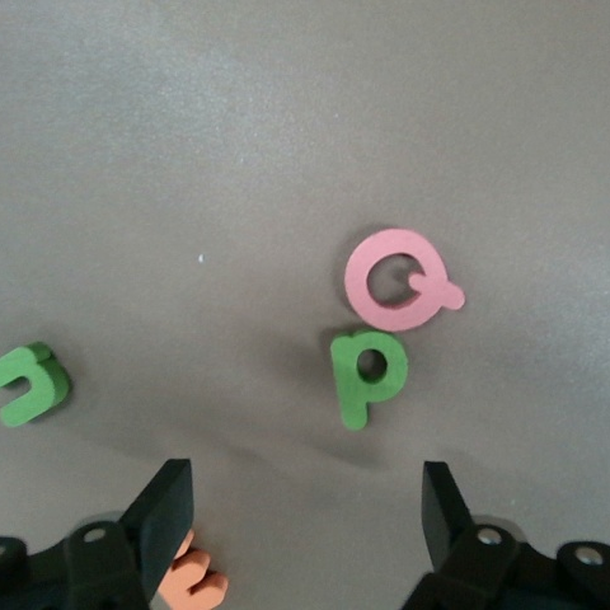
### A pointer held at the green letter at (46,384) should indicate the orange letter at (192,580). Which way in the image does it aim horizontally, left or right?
right

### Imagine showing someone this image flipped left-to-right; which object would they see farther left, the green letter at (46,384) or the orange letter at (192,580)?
the orange letter

